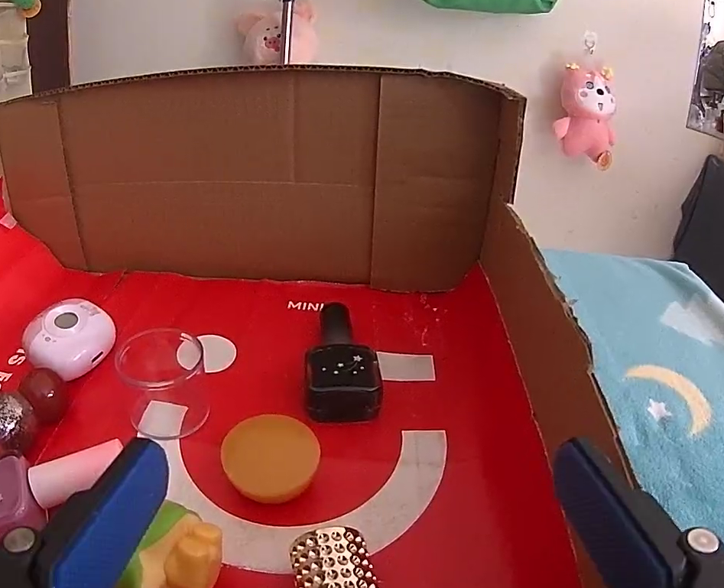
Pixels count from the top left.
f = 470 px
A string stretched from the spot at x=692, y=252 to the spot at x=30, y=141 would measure 1.429 m.
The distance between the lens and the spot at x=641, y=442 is 0.202 m.
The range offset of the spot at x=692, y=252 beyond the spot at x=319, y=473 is 0.903 m.
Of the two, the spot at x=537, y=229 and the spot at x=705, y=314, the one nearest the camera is the spot at x=705, y=314.
